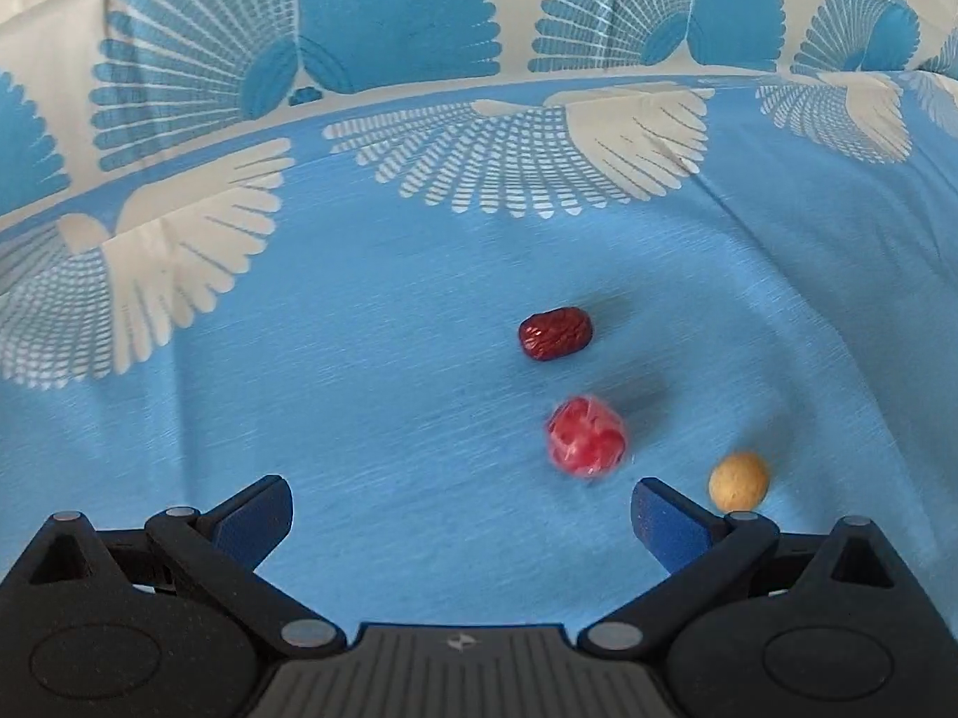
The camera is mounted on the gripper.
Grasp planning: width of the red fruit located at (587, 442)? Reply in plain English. Side to side, the width of the red fruit located at (587, 442) is about 1.2 in.
